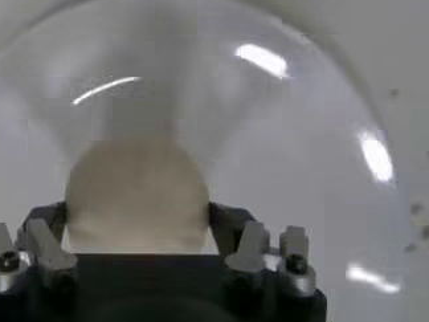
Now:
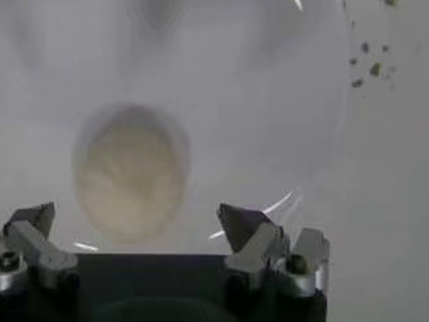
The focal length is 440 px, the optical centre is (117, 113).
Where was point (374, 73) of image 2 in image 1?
[427, 234]
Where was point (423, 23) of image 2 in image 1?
out of view
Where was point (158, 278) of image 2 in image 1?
on the gripper
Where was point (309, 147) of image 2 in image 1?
out of view
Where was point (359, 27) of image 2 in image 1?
[409, 184]
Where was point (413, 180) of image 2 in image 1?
out of view
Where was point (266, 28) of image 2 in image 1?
[309, 189]
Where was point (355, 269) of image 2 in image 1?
out of view
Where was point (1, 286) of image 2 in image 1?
on the gripper
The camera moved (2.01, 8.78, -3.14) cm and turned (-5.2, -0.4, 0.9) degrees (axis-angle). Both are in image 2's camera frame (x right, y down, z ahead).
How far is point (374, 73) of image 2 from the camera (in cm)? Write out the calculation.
Same point in image 1: (427, 234)
Lens distortion: small
Corrected for the turn = (427, 234) rotated by (5.2, 0.4, -0.9) degrees = (427, 188)
Shift in y = 188 - 73 = 115 px
Pixels from centre = 188 - 113 = 75 px
Depth = (focal length * move down - pixels from centre * move ahead) / shift = (440 * 8.78 - 75 * (-3.14)) / 115 = (3863.2 - (-235.5)) / 115 = 4098.7 / 115 = 35.6 cm
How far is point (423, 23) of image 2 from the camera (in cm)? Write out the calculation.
Same point in image 1: out of view, so can't triangulate
Depth ~ 35.1 cm
